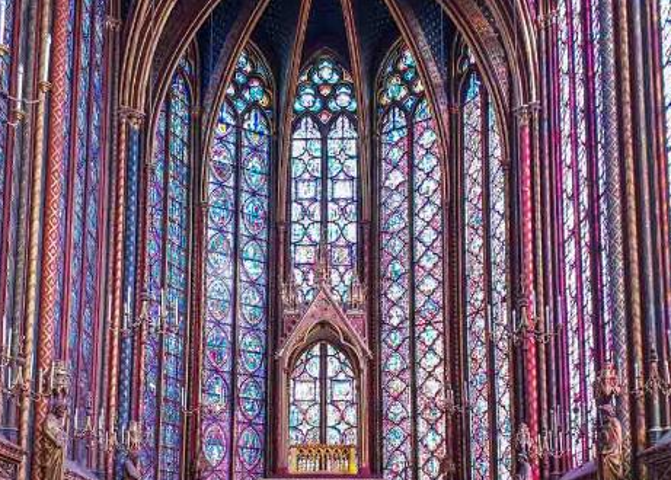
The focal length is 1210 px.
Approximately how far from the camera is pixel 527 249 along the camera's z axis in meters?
30.0

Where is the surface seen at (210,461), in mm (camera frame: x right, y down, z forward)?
(-3646, 6462, 34984)

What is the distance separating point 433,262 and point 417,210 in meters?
1.84

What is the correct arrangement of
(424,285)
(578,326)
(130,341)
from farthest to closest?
(424,285) > (130,341) > (578,326)

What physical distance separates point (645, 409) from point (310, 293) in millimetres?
16693

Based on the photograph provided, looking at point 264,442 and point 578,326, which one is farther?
point 264,442

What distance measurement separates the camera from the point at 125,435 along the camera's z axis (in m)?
29.3

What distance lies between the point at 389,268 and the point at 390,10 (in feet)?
26.0

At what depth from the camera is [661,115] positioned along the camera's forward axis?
2153cm

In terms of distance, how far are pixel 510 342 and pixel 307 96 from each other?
41.0 feet

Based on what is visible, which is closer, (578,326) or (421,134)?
(578,326)

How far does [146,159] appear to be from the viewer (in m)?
33.3

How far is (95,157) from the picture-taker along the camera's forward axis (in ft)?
95.4

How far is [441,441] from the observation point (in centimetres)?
3544

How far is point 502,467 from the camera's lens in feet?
105

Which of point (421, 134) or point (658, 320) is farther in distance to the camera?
point (421, 134)

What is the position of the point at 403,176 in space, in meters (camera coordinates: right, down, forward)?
(2.17, -2.01, 38.55)

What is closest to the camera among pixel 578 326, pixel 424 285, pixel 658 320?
pixel 658 320

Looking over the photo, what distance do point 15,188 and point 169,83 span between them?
43.4 ft

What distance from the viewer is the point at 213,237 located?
1472 inches

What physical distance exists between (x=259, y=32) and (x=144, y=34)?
7688mm

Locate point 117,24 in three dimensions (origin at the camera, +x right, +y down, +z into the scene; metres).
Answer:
(-5.61, -5.55, 31.27)

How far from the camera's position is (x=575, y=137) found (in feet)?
88.9
